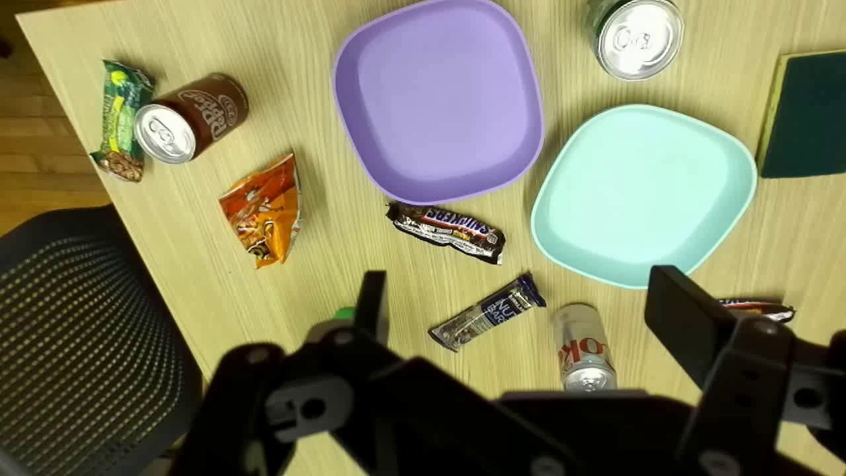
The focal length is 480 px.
If the gripper is at the image centre, which way, right or left, must it move in the image to reach the light-blue plate @ <644, 198>?
right
If you covered the half of the photo that doesn't show the light-blue plate @ <644, 198>, which half would stay visible, left or right?
right
